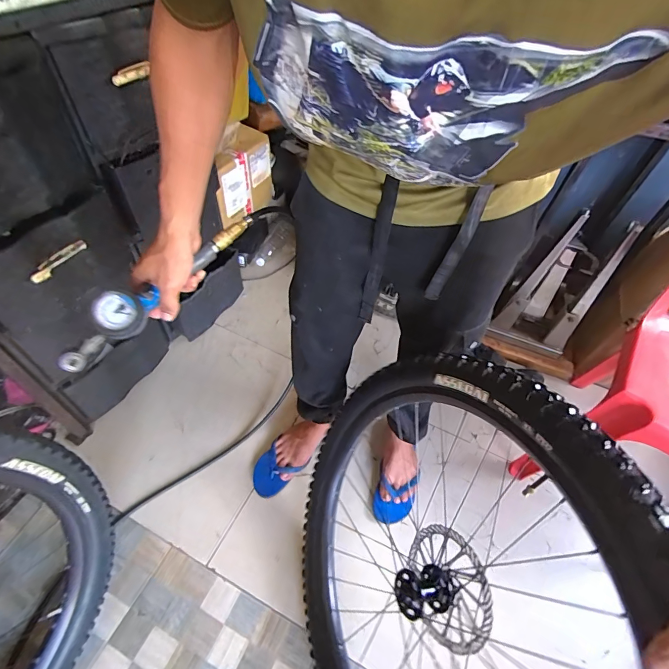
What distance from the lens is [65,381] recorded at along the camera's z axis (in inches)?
35.50

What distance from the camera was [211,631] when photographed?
805 millimetres

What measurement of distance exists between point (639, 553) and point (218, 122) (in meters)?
0.628

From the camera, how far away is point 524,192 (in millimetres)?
485

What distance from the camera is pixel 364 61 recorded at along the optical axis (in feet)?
0.745

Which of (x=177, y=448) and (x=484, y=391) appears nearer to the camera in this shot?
(x=484, y=391)

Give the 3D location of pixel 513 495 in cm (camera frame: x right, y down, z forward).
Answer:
(48.3, 43.4, 101.7)

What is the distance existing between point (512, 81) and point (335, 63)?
107 millimetres

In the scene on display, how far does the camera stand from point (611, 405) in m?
0.768

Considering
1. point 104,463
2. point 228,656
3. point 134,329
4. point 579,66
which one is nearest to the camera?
point 579,66

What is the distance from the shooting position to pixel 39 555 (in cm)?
87.7

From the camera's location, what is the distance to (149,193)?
0.874m

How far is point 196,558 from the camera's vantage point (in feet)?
2.895

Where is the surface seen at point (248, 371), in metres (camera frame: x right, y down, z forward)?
(-0.275, 0.119, 1.199)

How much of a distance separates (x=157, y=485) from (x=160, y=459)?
6.6 centimetres

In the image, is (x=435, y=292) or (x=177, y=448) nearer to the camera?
(x=435, y=292)

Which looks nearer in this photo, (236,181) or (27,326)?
(27,326)

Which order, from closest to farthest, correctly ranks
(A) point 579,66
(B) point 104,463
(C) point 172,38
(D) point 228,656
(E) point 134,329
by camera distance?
1. (A) point 579,66
2. (C) point 172,38
3. (E) point 134,329
4. (D) point 228,656
5. (B) point 104,463

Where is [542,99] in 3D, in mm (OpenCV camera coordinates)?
(127, -143, 230)

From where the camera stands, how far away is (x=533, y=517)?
38.44 inches

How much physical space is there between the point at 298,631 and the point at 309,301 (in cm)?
71.6

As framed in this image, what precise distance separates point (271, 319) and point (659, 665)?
45.89 inches

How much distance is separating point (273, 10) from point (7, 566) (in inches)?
47.01
